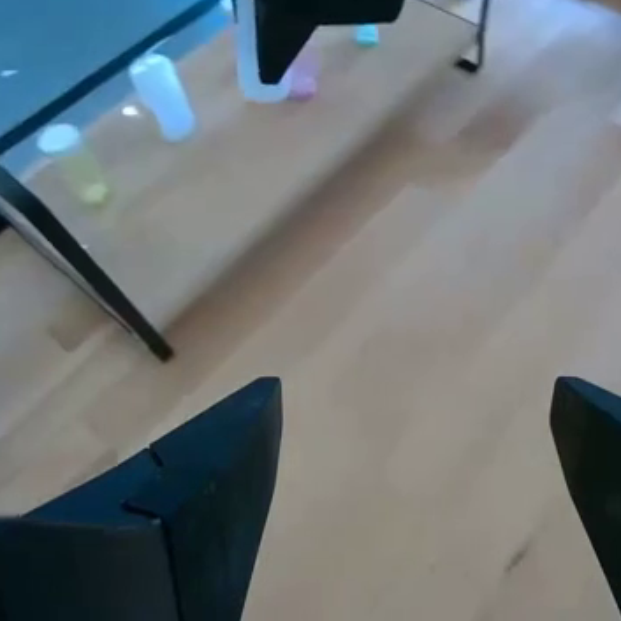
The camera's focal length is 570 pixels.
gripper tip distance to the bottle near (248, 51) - 11.5 inches
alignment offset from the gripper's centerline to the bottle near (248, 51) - 3.1 inches left, 3.3 inches up
